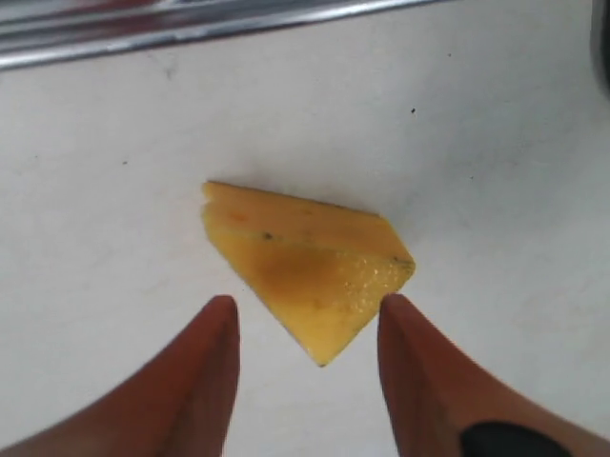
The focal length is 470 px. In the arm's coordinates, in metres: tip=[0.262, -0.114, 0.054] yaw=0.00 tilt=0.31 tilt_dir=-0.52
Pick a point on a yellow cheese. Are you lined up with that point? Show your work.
Yellow cheese: pixel (320, 262)
Going straight down, the gripper lands at: (286, 272)
Error right in the picture: about 0.011 m
Error up in the picture: about 0.002 m
Picture right, in the arm's axes = (cos(yaw), sin(yaw)) = (cos(0.00), sin(0.00)) = (1.000, 0.000)
Picture up, in the arm's axes = (-sin(yaw), cos(yaw)) = (0.000, 1.000)
Move = error right * picture right + error up * picture up = 0.011 * (1.000, 0.000) + 0.002 * (0.000, 1.000) = (0.011, 0.002) m
Goal = tip + move = (0.262, -0.114) + (0.011, 0.002) = (0.273, -0.112) m
Length of the move = sqrt(0.011^2 + 0.002^2) = 0.011 m
Lined up (within 0.02 m)? 0.011 < 0.02, so yes
